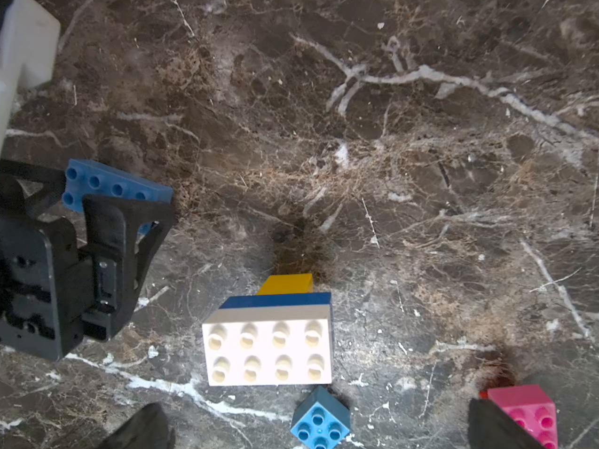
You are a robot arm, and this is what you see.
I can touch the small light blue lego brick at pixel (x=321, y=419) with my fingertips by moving 0.1 centimeters right, 12.1 centimeters down and 8.6 centimeters forward.
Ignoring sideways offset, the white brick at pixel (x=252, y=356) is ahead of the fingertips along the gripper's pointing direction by 5.4 centimeters.
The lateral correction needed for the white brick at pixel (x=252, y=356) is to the left.
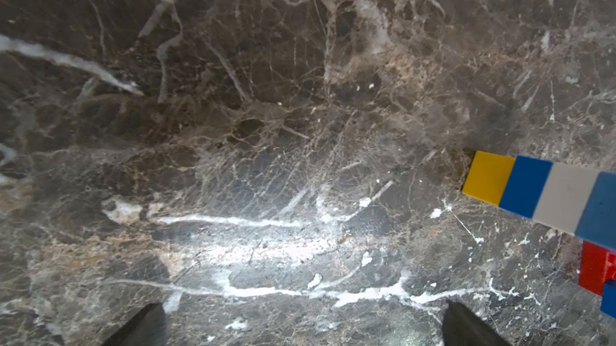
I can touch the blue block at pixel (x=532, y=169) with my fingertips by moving 13.0 centimeters right, 1.4 centimeters up and 7.6 centimeters forward.
